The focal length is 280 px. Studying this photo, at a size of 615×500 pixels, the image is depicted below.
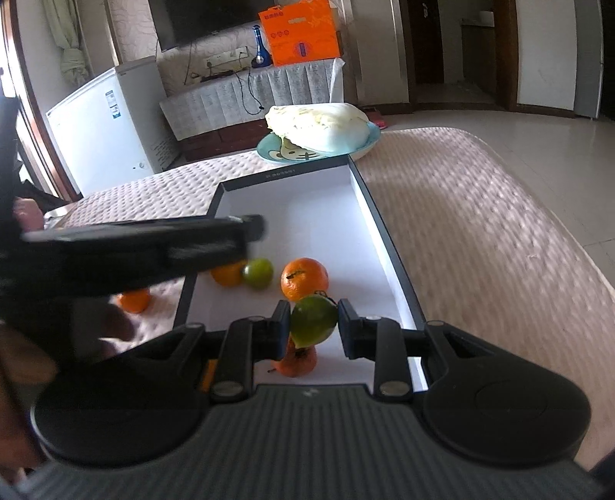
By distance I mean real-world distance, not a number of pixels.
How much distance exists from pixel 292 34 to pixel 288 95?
15.49 inches

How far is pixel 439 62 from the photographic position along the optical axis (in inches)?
102.35

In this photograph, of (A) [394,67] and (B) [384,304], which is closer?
(B) [384,304]

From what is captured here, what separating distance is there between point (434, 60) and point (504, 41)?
1134 mm

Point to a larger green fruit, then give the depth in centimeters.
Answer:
(313, 319), 12.7 centimeters

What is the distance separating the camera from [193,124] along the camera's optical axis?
5.638 ft

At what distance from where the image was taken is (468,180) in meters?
0.339

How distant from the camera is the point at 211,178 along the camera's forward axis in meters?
0.479

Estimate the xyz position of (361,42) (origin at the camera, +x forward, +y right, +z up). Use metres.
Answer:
(1.640, 0.342, 1.350)

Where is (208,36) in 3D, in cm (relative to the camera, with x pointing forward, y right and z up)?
(163.9, -77.0, 148.1)

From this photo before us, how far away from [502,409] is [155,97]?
7.445ft

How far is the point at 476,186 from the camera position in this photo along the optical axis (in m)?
0.324

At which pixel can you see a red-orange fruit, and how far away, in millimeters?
(298, 362), 170 millimeters

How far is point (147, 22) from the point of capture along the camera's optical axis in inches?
58.24

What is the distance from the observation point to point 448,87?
2.509 metres

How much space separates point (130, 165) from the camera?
1.651 metres

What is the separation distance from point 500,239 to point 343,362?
0.201 m

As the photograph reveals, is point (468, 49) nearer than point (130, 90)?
No

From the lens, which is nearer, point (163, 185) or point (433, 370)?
point (433, 370)
